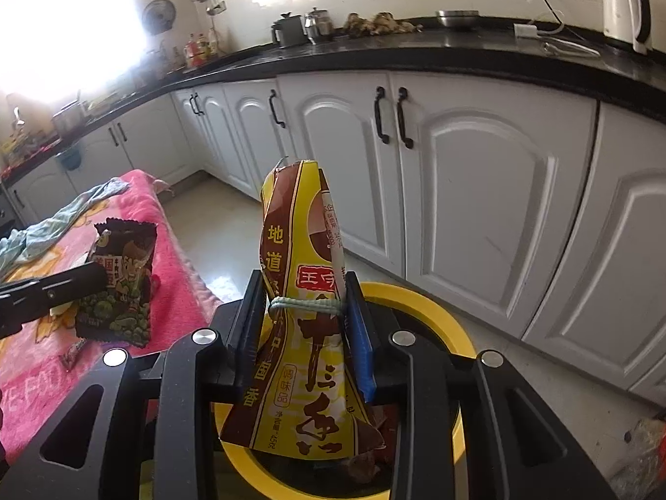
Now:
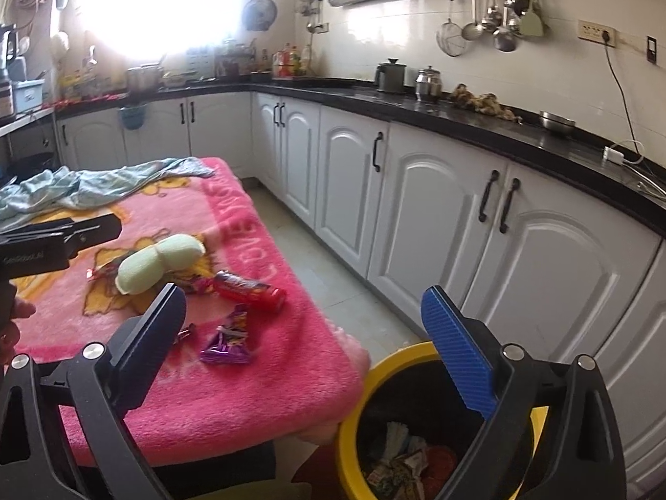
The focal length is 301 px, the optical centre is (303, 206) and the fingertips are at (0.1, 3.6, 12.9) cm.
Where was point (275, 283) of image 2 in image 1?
[156, 270]
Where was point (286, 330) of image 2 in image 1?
[155, 311]
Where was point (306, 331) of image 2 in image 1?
[173, 307]
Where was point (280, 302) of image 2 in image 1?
[153, 286]
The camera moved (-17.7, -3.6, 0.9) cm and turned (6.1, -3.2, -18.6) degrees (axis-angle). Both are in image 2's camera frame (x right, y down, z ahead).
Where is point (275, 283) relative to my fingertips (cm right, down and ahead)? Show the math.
In image 1: (156, 270)
Lens distortion: too large to triangulate
Estimated depth ≈ 38.6 cm
Right of the camera ≈ -3.7 cm
Down from the camera ≈ 10.1 cm
Offset = (right, down, depth) − fingertips = (-3.7, 10.1, 38.6) − (0.1, 3.6, 12.9) = (-3.8, 6.5, 25.7) cm
If I closed now, would that point be between the fingertips? no
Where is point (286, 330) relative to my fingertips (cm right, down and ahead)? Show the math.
In image 1: (155, 311)
Lens distortion: too large to triangulate
Estimated depth ≈ 30.5 cm
Right of the camera ≈ -1.9 cm
Down from the camera ≈ 13.4 cm
Offset = (right, down, depth) − fingertips = (-1.9, 13.4, 30.5) − (0.1, 3.6, 12.9) = (-2.0, 9.8, 17.6) cm
If I closed now, would that point be between the fingertips? no
